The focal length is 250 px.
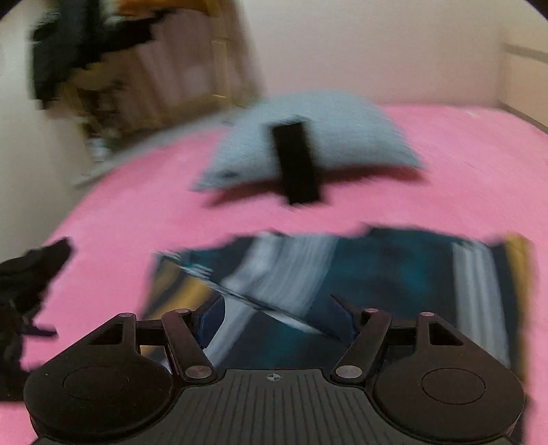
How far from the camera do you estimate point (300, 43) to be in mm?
810

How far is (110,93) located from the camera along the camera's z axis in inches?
56.93

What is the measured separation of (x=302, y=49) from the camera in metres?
0.824

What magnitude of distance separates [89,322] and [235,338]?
27.4 centimetres

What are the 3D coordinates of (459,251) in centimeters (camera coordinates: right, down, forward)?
(22.9, 1.5, 24.8)

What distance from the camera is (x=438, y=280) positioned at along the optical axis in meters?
0.230

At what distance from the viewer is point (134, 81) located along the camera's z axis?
1472 millimetres

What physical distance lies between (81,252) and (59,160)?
1.349 meters

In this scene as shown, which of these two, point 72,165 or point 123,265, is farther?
point 72,165

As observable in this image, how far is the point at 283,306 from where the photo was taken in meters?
0.262

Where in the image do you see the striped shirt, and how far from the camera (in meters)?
(343, 274), 0.280 meters

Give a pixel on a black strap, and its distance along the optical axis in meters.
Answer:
(296, 164), 0.407 meters

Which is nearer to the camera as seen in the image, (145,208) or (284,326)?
(284,326)

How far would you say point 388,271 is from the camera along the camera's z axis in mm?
261

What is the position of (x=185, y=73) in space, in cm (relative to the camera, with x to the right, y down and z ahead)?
(-61.0, -118.0, 147.5)

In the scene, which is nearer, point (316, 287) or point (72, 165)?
point (316, 287)

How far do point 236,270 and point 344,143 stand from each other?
26.6 centimetres

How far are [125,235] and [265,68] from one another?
34.41 inches

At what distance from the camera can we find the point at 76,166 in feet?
4.537
